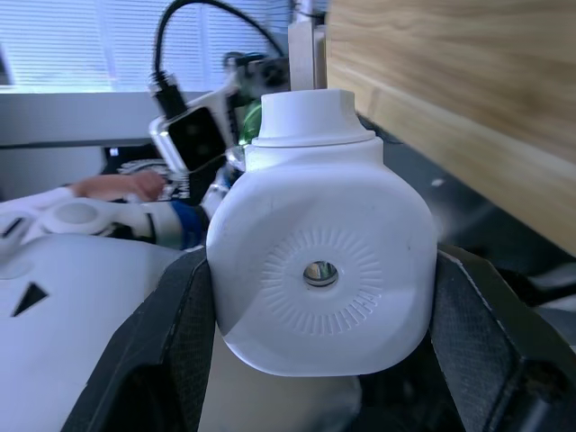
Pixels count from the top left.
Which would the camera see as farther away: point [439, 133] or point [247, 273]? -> point [439, 133]
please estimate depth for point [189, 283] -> about 77 millimeters
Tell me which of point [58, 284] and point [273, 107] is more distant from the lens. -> point [58, 284]
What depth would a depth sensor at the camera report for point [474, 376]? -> about 68 millimeters
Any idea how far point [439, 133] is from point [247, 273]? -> about 354 millimeters
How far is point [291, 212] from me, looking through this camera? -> about 81 millimeters
